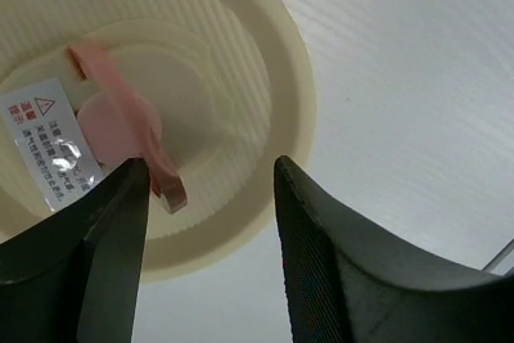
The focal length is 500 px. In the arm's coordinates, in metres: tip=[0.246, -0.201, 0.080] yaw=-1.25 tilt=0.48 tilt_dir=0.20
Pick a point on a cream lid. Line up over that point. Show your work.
Cream lid: pixel (185, 102)
Going straight down, the gripper lands at: (202, 119)
Error right in the image ≈ -0.006 m
Error up in the image ≈ 0.007 m
Image right, in the arm's axes = (cos(yaw), sin(yaw)) = (cos(-1.25), sin(-1.25)) = (0.315, -0.949)
Image up, in the arm's axes = (-sin(yaw), cos(yaw)) = (0.949, 0.315)
Move = error right · image right + error up · image up = -0.006 · (0.315, -0.949) + 0.007 · (0.949, 0.315) = (0.005, 0.008) m
Target = tip + move = (0.246, -0.201) + (0.005, 0.008) = (0.251, -0.193) m
Distance to move = √(0.005² + 0.008²) = 0.009 m
Lined up already (within 0.02 m)? 0.009 < 0.02, so yes
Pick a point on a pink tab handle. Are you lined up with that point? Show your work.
Pink tab handle: pixel (124, 127)
Going straight down, the gripper lands at: (202, 119)
Error right in the image ≈ -0.025 m
Error up in the image ≈ 0.006 m
Image right, in the arm's axes = (cos(yaw), sin(yaw)) = (cos(-1.25), sin(-1.25)) = (0.315, -0.949)
Image up, in the arm's axes = (-sin(yaw), cos(yaw)) = (0.949, 0.315)
Move = error right · image right + error up · image up = -0.025 · (0.315, -0.949) + 0.006 · (0.949, 0.315) = (-0.002, 0.026) m
Target = tip + move = (0.246, -0.201) + (-0.002, 0.026) = (0.244, -0.175) m
Distance to move = √((-0.002)² + 0.026²) = 0.026 m
Lined up (within 0.02 m)? 0.026 ≥ 0.02, so no
